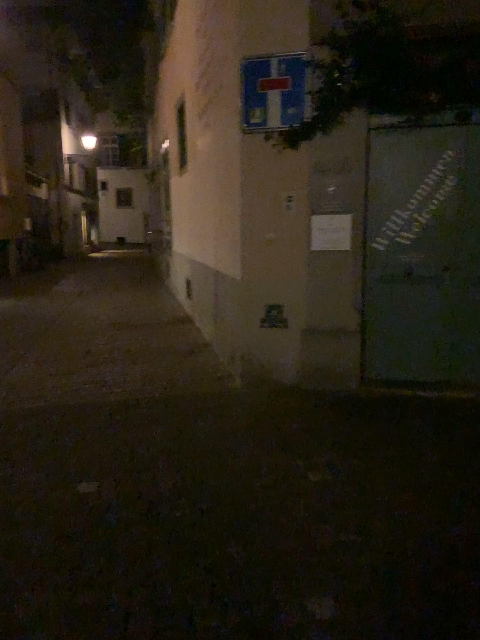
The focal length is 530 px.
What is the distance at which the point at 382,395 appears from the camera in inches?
163

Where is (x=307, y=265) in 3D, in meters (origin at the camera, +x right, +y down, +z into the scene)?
(0.55, -0.39, 4.30)

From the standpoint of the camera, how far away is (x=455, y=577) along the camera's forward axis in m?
2.12

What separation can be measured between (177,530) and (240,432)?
1.14 m

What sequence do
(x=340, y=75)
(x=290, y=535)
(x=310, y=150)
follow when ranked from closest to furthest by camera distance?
(x=290, y=535) < (x=340, y=75) < (x=310, y=150)

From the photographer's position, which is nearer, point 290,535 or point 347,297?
point 290,535

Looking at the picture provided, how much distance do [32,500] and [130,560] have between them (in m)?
0.79

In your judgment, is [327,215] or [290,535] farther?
[327,215]

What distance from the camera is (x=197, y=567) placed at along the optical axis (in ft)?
7.28

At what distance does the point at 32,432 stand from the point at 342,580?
240cm

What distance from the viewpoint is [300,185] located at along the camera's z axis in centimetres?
436

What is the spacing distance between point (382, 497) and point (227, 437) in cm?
114

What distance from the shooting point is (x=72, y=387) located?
15.2 ft

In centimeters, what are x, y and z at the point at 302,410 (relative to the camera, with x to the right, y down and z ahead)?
(46, 71, 391)

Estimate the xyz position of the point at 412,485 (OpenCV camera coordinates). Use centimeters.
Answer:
(92, 91, 282)

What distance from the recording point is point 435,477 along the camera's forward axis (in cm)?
289

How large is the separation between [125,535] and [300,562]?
0.81 m

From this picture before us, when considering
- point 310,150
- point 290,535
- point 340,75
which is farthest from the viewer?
point 310,150

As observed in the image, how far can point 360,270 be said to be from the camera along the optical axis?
13.7 ft

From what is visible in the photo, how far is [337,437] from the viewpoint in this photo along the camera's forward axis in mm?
3426

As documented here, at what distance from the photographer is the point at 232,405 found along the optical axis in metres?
4.08

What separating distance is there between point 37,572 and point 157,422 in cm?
163
